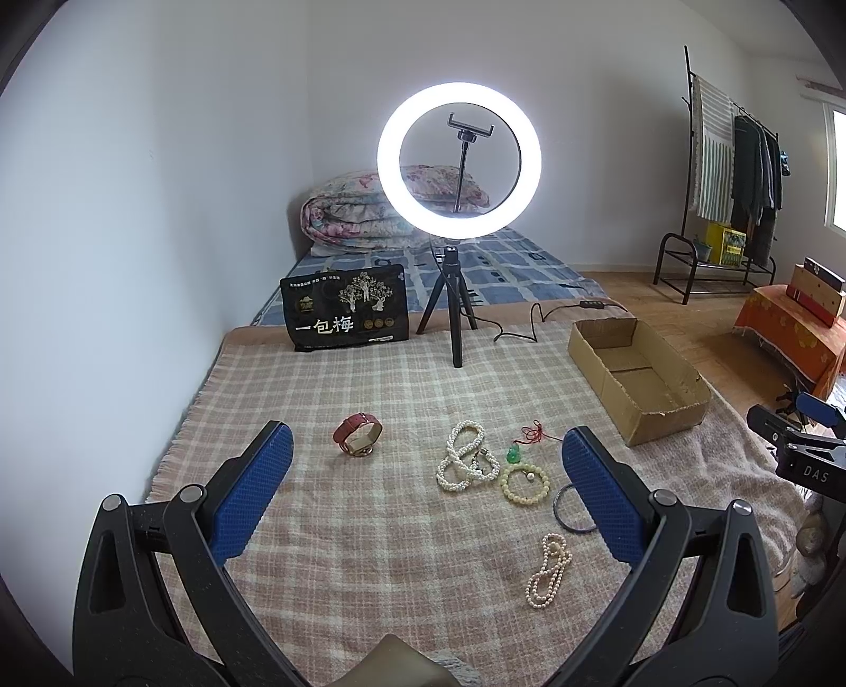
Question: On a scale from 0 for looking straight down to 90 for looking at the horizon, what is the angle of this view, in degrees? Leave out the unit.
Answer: 59

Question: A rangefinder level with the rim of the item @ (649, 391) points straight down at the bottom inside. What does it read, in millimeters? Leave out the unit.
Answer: 57

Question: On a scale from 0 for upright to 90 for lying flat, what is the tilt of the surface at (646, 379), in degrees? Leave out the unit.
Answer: 88

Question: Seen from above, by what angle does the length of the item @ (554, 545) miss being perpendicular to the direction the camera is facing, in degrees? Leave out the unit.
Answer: 63

